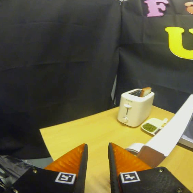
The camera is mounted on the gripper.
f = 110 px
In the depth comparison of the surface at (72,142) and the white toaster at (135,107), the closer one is the surface at (72,142).
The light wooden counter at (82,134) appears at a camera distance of 0.460 meters.
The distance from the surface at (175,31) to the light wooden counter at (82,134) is 1.024 meters.
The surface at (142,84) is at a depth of 0.919 meters.
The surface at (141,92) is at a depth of 0.526 meters.
